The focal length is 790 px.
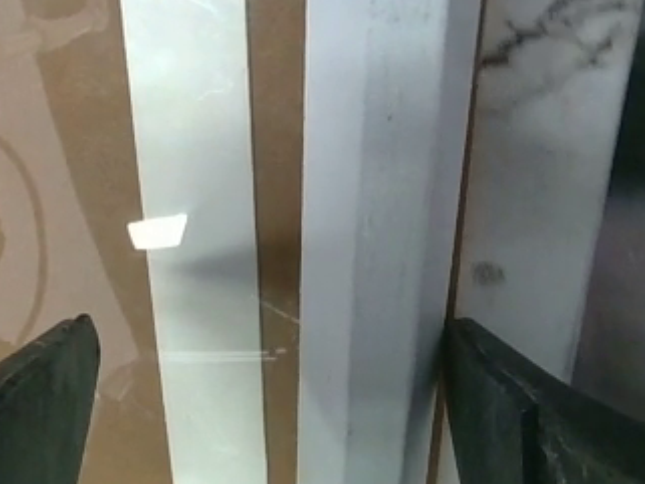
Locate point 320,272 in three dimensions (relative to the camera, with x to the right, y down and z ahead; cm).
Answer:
(0.0, 0.6, 14.8)

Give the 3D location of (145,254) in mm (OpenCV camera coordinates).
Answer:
(-38, 3, 167)

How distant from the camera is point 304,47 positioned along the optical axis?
135 millimetres

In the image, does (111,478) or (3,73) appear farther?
(111,478)

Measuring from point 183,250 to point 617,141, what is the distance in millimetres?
86

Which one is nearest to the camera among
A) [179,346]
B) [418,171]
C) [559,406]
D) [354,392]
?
[559,406]

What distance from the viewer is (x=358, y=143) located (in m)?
0.132

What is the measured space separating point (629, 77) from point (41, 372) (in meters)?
0.100

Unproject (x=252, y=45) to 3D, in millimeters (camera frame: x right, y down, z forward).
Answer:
(-13, -35, 139)

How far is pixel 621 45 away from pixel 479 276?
0.046 metres

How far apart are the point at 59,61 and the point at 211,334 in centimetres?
6.5

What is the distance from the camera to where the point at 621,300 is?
136 millimetres

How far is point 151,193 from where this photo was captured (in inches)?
6.31

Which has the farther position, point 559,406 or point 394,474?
point 394,474

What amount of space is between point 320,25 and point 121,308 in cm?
8.2

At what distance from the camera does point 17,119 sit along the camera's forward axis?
6.49 inches

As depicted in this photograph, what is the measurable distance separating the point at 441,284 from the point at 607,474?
0.220 ft

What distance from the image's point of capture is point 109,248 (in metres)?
0.170

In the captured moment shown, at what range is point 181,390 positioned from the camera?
0.179m

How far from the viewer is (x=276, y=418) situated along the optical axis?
0.566ft

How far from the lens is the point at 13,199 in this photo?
17.5cm

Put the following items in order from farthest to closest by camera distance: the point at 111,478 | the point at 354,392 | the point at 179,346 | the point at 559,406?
the point at 111,478
the point at 179,346
the point at 354,392
the point at 559,406
